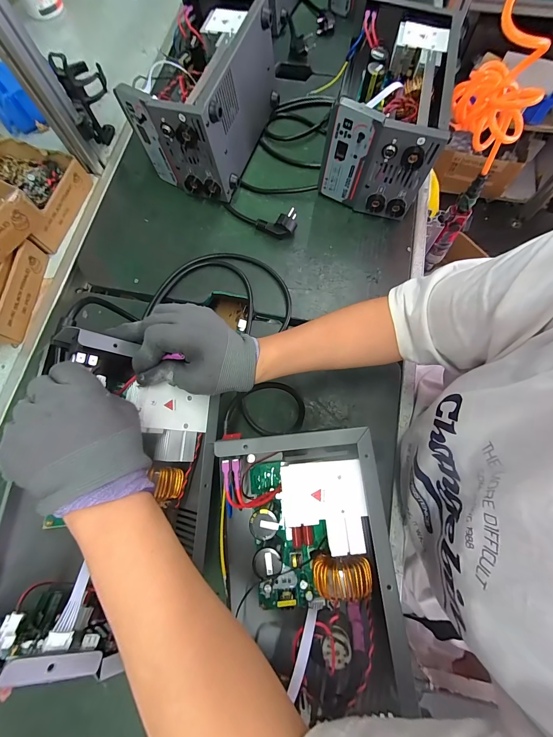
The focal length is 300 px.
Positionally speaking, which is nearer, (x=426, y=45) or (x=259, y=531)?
(x=259, y=531)

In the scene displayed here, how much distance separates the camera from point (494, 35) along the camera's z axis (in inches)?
41.80

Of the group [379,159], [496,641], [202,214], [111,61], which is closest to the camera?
[496,641]

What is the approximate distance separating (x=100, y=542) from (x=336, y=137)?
0.569m

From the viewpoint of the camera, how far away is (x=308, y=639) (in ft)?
0.937

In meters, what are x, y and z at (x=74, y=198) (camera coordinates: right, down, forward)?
(-0.378, -0.320, 0.571)

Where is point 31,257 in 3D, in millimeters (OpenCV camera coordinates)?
(-422, -192, 529)

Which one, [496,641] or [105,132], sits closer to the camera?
[496,641]

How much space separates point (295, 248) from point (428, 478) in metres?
0.416

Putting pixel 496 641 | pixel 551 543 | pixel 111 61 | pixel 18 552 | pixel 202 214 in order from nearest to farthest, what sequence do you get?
pixel 551 543, pixel 496 641, pixel 18 552, pixel 202 214, pixel 111 61

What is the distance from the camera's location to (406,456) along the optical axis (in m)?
0.373

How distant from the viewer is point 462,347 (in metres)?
0.297

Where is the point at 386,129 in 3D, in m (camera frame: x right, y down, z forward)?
(0.151, -0.328, 0.407)

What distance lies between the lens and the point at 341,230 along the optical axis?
553 millimetres

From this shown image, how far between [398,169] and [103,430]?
1.714ft

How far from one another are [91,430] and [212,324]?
14.2 cm

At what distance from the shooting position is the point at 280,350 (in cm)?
34.0

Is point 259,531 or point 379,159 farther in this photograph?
point 379,159

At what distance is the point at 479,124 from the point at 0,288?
748 millimetres

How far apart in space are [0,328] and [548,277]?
681mm

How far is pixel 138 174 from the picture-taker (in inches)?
23.95

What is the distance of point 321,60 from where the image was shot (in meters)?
0.673

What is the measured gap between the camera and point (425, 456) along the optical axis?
31.9cm
